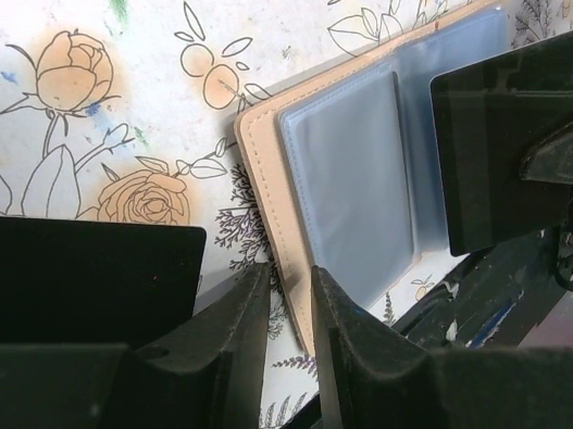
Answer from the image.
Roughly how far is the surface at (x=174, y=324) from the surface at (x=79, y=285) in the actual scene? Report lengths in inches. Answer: approximately 1.3 in
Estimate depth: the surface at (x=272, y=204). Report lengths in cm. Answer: approximately 13.7 cm
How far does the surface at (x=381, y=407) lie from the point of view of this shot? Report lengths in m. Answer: approximately 0.050 m
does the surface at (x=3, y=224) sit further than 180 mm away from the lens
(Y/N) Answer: N
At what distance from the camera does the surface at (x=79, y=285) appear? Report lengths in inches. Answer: approximately 4.4 in
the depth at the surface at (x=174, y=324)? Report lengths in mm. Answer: approximately 134 mm
